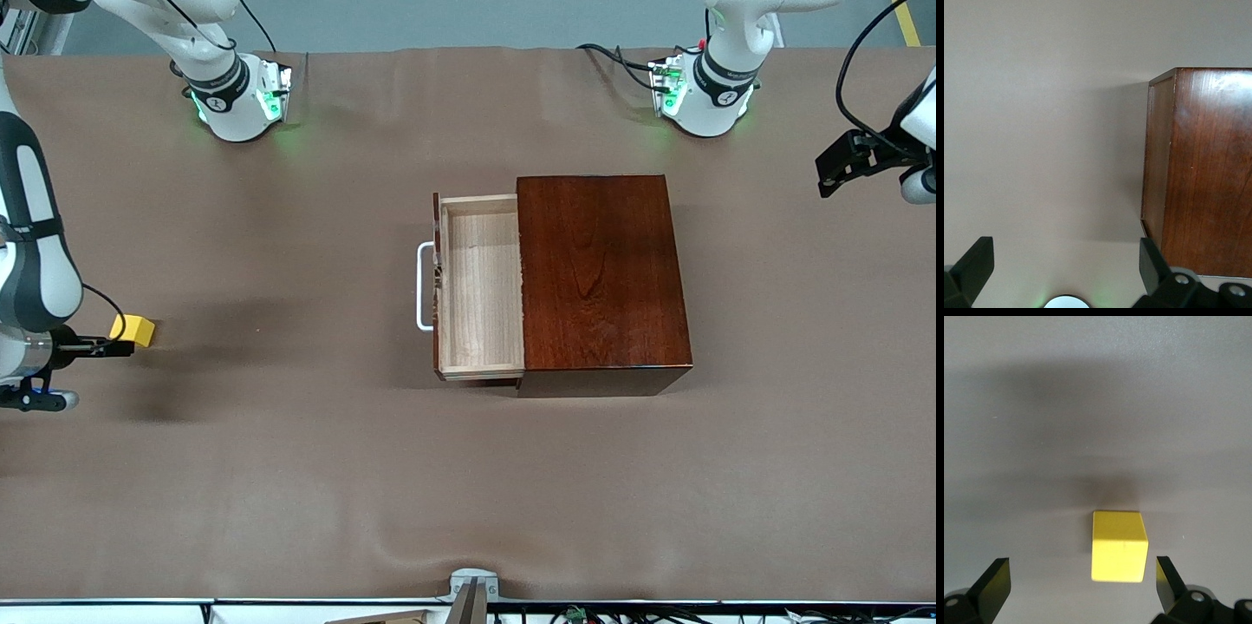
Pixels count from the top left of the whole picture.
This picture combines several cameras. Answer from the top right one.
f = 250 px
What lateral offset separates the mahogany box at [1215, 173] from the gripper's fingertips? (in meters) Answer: Roughly 0.219 m right for the mahogany box at [1215, 173].
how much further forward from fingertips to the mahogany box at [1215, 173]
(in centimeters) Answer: About 22.7 cm.
